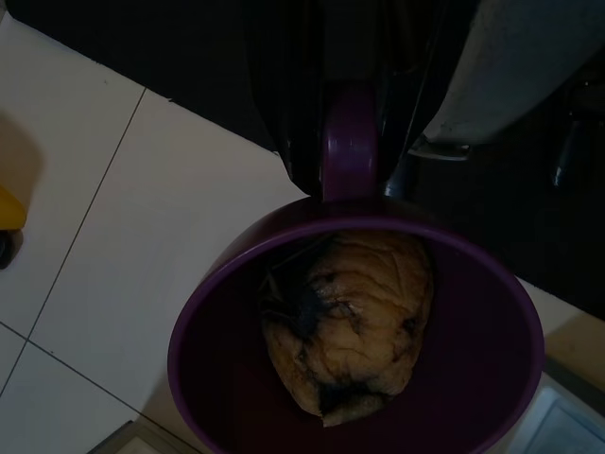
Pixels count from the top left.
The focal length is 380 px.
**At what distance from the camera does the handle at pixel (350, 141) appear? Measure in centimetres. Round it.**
8 cm

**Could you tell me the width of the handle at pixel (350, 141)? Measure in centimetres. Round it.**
1 cm

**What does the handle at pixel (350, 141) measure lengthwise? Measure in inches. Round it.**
1 in

